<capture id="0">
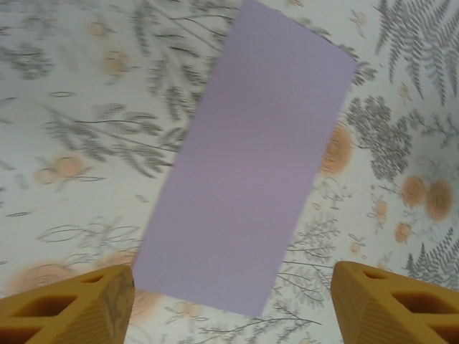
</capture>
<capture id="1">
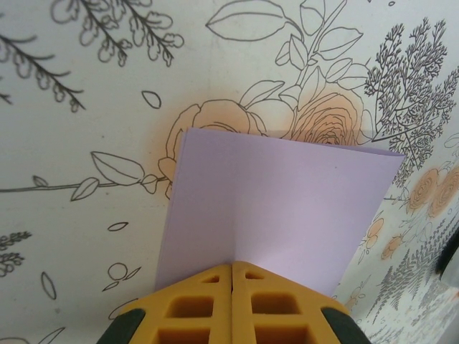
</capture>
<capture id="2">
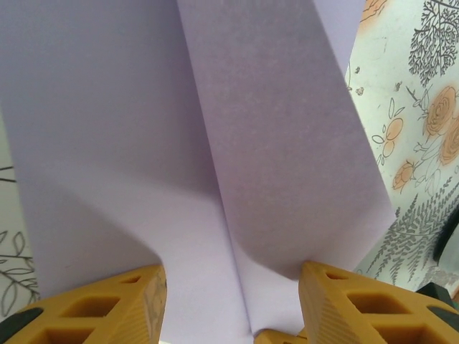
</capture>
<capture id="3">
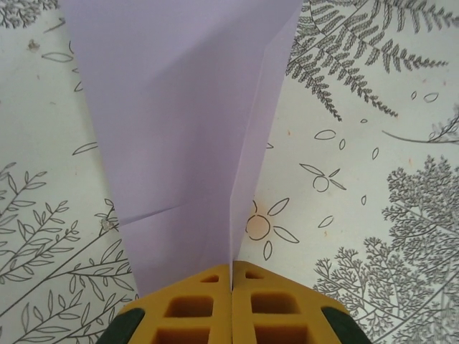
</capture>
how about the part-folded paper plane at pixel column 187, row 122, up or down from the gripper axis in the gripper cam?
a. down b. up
b
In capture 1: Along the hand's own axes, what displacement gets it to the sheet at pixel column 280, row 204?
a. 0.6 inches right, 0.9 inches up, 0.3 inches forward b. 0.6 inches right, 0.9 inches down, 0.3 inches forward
a
